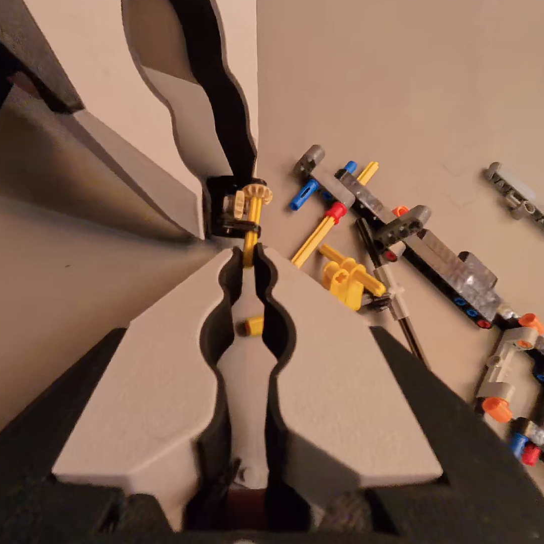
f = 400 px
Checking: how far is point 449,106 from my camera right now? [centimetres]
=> 24.0
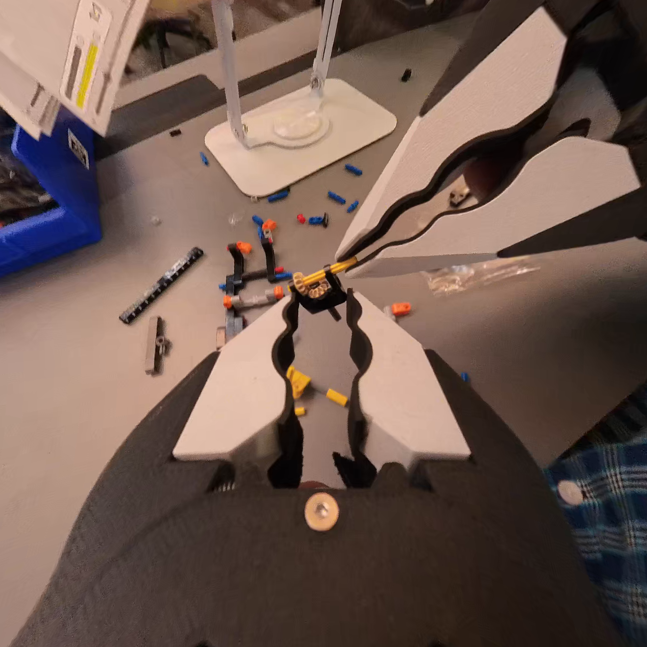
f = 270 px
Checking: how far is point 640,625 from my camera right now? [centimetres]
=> 11.5
